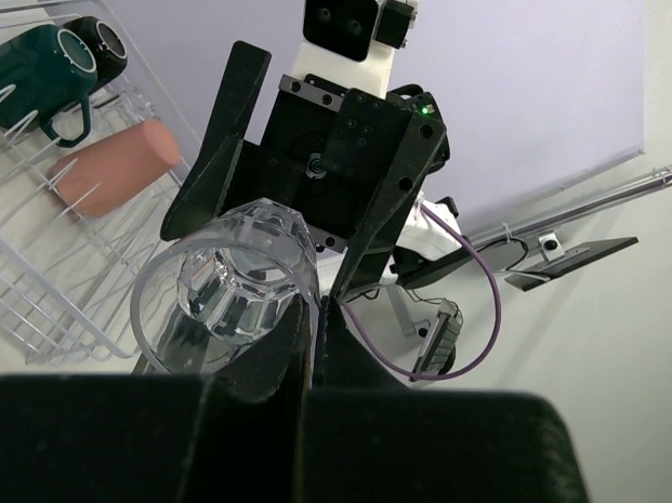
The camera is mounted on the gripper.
Ranking the spot at column 195, row 22 and the spot at column 538, row 276 by depth, the farther comes out as the spot at column 538, row 276.
In the real scene, the spot at column 476, row 63 and the spot at column 195, row 22 are separated by 48 cm, point to point.
The additional distance from the camera to the spot at column 372, row 321, beyond the spot at column 476, row 63, is 38 cm.
Out of the spot at column 514, row 342 and the spot at column 320, row 163, closest to the camera is the spot at column 320, row 163.
The spot at column 561, row 287 lies at roughly 114 cm from the camera.
